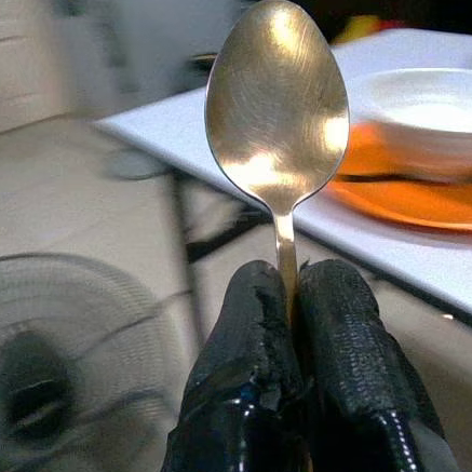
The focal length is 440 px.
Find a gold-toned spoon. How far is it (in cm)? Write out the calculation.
Pixel: (277, 104)
Edge pixels: (231, 181), (349, 129)
Span in the image = √((349 − 231)² + (181 − 129)²) = 129 px
True span ≈ 3.7 cm
Distance from the camera = focal length × true span ÷ span in the image = 440 × 3.7 ÷ 129 = 12.6 cm
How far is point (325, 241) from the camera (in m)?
0.311
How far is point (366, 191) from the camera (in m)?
0.340
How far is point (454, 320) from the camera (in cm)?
26.1
